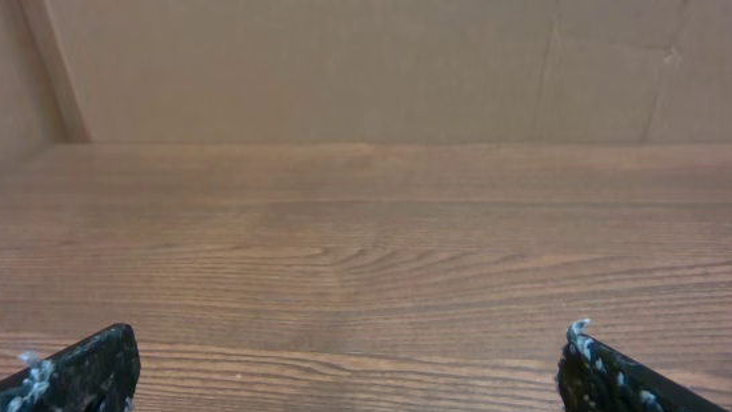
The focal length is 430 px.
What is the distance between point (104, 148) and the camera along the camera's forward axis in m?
0.654

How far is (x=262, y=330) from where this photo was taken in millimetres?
328

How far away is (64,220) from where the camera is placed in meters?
0.476

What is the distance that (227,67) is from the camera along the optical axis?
1.953 ft

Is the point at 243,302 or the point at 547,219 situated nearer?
the point at 243,302

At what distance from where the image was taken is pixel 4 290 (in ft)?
1.237

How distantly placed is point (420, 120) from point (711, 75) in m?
0.364

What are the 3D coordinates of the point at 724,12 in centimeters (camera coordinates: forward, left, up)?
(50.9, -42.0, 22.7)

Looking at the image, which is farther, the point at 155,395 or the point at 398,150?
the point at 398,150

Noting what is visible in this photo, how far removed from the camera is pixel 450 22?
1.771ft

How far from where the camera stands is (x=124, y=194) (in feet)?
1.717

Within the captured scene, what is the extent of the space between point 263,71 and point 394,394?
46.7 cm

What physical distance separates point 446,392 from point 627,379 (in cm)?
22.1

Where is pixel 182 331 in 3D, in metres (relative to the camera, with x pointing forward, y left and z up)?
(0.329, 0.141, -0.096)

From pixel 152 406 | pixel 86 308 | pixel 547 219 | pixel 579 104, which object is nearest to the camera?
pixel 152 406

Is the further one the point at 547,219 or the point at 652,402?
the point at 547,219

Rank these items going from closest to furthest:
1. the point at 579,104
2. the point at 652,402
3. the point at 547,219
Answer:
the point at 652,402
the point at 547,219
the point at 579,104

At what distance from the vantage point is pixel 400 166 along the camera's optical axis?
55.7cm

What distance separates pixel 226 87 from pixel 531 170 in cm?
42.8

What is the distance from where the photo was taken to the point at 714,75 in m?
0.545

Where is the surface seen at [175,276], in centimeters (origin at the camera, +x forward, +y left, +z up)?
(38.6, 17.2, -6.4)

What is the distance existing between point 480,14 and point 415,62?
97 mm

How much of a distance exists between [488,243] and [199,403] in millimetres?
275
